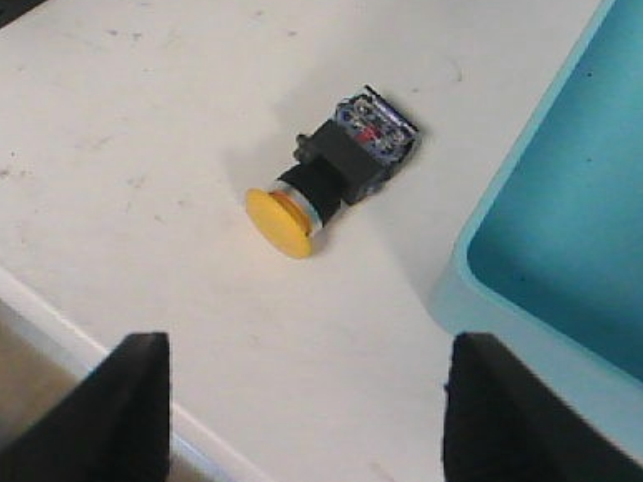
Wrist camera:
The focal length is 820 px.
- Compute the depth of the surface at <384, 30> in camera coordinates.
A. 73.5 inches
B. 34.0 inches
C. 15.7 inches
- C
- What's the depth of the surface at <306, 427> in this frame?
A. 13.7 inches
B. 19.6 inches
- A
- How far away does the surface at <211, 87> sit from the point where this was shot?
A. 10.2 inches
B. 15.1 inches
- B
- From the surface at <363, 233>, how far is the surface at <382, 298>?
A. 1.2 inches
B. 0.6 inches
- A
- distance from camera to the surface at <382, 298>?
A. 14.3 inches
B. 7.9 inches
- A
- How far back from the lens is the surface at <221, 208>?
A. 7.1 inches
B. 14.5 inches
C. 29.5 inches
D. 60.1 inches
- B
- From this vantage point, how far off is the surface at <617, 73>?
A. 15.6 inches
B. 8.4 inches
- A
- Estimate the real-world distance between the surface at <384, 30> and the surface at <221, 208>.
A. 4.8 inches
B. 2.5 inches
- A
